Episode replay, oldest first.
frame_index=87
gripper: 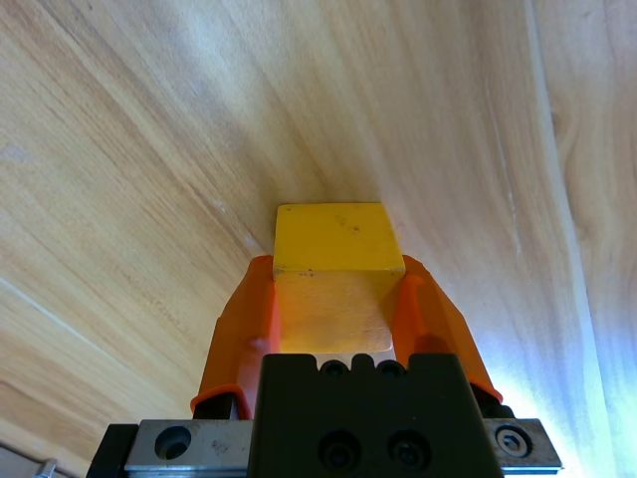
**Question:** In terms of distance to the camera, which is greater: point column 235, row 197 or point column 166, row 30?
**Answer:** point column 235, row 197

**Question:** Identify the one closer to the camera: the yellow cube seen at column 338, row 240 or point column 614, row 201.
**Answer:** yellow cube seen at column 338, row 240

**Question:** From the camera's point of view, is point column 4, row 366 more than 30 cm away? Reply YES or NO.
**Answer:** NO.

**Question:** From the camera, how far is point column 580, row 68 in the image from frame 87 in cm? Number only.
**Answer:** 12.3

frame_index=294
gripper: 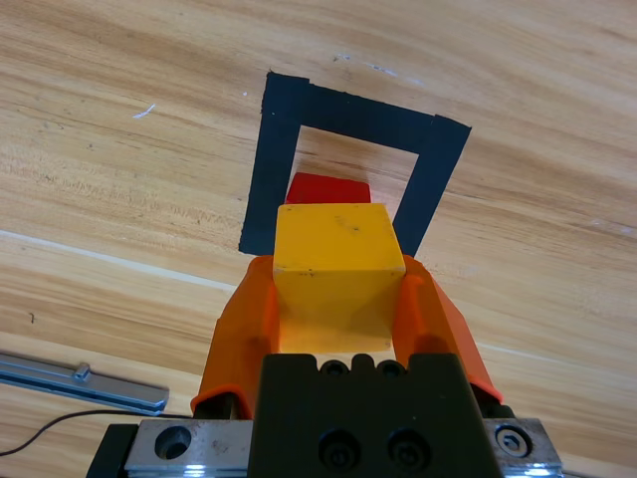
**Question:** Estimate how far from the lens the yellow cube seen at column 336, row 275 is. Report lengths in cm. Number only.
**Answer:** 12.0

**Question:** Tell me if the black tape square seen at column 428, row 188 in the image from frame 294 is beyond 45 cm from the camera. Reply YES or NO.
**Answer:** NO.

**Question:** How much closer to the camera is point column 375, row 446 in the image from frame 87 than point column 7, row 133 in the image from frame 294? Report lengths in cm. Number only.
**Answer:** 14.5

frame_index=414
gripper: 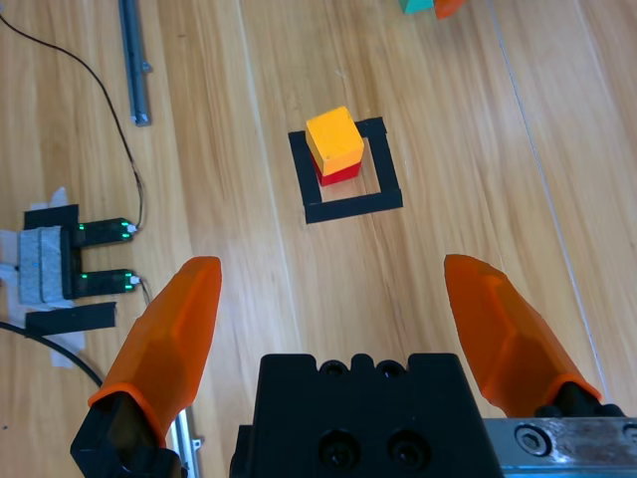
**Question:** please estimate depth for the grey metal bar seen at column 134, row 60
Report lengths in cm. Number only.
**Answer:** 41.3

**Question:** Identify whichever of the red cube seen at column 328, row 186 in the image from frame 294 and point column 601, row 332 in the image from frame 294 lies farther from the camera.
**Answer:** point column 601, row 332 in the image from frame 294

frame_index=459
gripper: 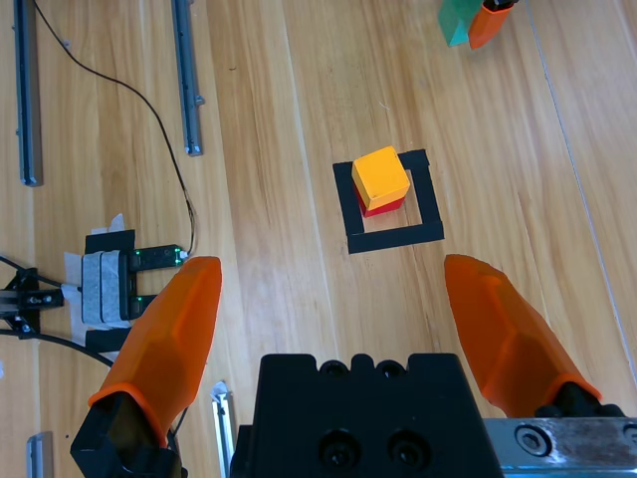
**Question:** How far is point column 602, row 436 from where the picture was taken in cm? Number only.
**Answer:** 7.4

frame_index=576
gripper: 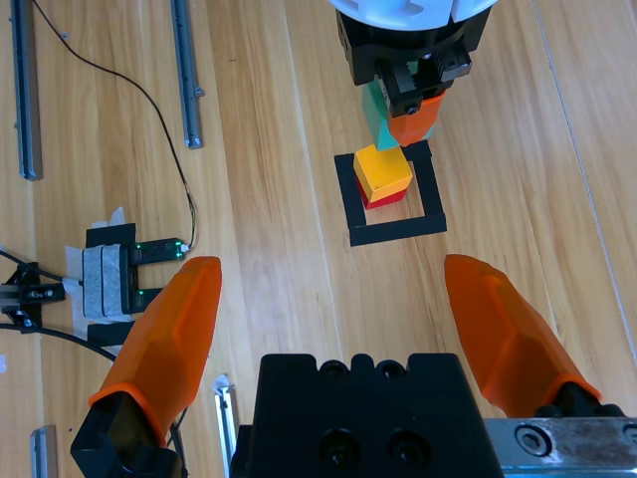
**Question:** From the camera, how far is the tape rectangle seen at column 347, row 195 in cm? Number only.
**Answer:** 42.0

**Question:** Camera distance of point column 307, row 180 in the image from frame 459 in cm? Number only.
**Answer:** 43.0

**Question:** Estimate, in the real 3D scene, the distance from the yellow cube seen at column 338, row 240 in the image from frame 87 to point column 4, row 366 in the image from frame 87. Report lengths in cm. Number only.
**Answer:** 18.9

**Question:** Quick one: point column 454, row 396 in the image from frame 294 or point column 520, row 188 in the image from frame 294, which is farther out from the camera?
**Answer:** point column 520, row 188 in the image from frame 294

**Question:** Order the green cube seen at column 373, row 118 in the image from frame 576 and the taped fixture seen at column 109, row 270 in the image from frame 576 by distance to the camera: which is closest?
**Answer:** green cube

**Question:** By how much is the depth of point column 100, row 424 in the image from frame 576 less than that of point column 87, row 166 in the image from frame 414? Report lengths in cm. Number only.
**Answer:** 33.2

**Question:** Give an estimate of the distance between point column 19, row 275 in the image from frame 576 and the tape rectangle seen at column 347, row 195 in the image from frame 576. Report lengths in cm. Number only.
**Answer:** 36.2

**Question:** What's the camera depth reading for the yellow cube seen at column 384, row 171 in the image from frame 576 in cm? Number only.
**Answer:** 33.9

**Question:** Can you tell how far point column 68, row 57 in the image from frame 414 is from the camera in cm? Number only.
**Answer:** 42.7

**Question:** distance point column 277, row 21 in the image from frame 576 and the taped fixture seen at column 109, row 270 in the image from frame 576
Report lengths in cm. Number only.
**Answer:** 33.8

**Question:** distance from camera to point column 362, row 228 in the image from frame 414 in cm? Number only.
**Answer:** 40.2

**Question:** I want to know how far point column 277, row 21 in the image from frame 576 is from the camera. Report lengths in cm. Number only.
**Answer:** 45.5

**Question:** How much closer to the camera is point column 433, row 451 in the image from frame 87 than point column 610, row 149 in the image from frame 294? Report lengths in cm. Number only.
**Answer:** 13.0

